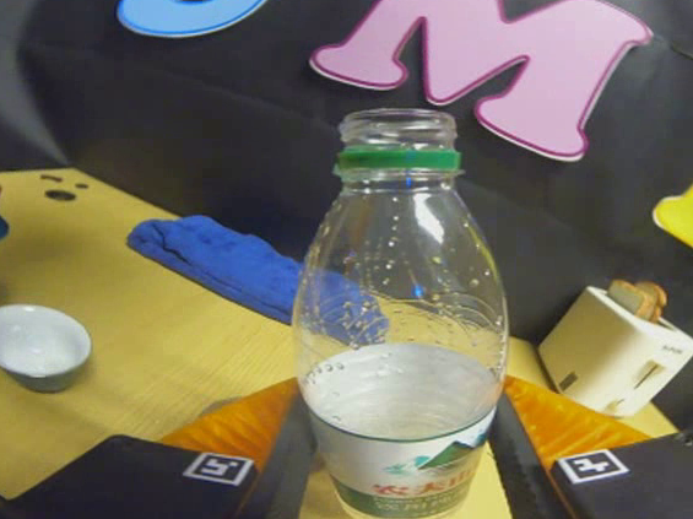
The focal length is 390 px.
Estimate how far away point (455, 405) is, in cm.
10.1
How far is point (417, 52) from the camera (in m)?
0.487
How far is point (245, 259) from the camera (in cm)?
51.8
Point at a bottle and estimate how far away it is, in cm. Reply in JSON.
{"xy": [401, 304], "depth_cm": 9.8}
